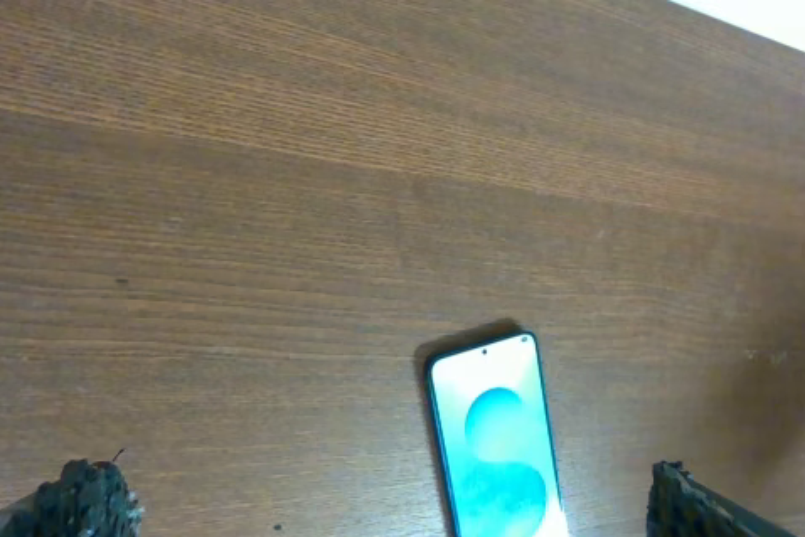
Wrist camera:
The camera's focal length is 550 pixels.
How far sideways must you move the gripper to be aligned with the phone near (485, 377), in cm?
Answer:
right 5.1 cm
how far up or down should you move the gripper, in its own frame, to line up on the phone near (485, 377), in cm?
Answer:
down 10.6 cm
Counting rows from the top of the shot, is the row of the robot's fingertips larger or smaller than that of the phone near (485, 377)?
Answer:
larger
